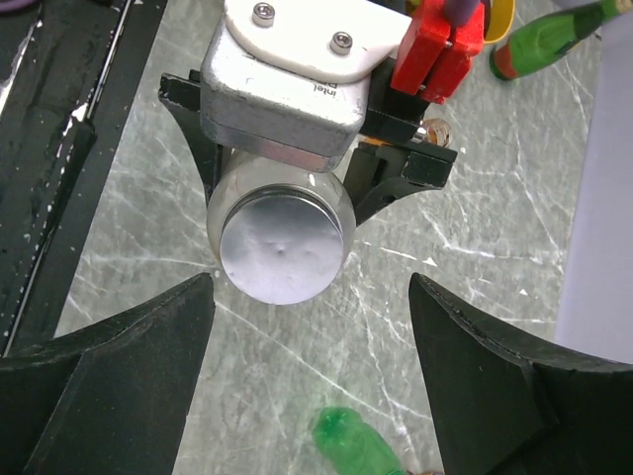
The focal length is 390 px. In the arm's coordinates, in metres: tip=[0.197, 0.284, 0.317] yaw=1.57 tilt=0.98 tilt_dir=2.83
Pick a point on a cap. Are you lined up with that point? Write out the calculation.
Cap: at (282, 247)
Going straight down, the gripper lands at: (290, 279)
Offset right in the picture ≈ -0.005 m
Offset up in the picture ≈ 0.014 m
Picture right, in the arm's axes = (cos(yaw), sin(yaw)) = (cos(1.57), sin(1.57)) = (0.001, 1.000)
Picture up, in the arm's axes = (-sin(yaw), cos(yaw)) = (-1.000, 0.001)
Move = offset right × picture right + offset up × picture up = -0.005 × (0.001, 1.000) + 0.014 × (-1.000, 0.001) = (-0.014, -0.005) m
Goal = tip + move = (0.197, 0.284) + (-0.014, -0.005) = (0.183, 0.279) m
Distance to move = √((-0.014)² + (-0.005)²) = 0.015 m
Lined up (within 0.02 m)? 0.015 < 0.02, so yes
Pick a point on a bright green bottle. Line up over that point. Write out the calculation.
Bright green bottle: at (358, 445)
Going straight down, the gripper lands at: (290, 279)
Offset right in the picture ≈ 0.142 m
Offset up in the picture ≈ -0.189 m
Picture right, in the arm's axes = (cos(yaw), sin(yaw)) = (cos(1.57), sin(1.57)) = (0.001, 1.000)
Picture up, in the arm's axes = (-sin(yaw), cos(yaw)) = (-1.000, 0.001)
Move = offset right × picture right + offset up × picture up = 0.142 × (0.001, 1.000) + (-0.189) × (-1.000, 0.001) = (0.189, 0.142) m
Goal = tip + move = (0.197, 0.284) + (0.189, 0.142) = (0.386, 0.426) m
Distance to move = √(0.189² + 0.142²) = 0.236 m
Lined up before the move (within 0.02 m)? 0.236 ≥ 0.02, so no
